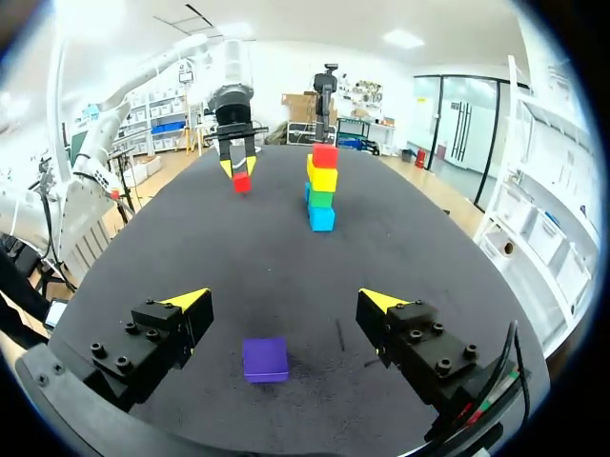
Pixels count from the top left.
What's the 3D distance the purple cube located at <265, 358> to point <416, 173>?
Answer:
I get 4.14 metres.
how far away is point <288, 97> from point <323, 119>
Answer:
Roughly 1.57 metres.
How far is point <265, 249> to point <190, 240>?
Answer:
roughly 0.11 metres
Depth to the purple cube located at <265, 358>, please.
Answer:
0.11 metres from the camera.
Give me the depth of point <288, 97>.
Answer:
About 3.43 metres from the camera.
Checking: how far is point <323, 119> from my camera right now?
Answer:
I'd estimate 2.41 metres.
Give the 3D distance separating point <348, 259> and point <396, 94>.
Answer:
~5.23 metres
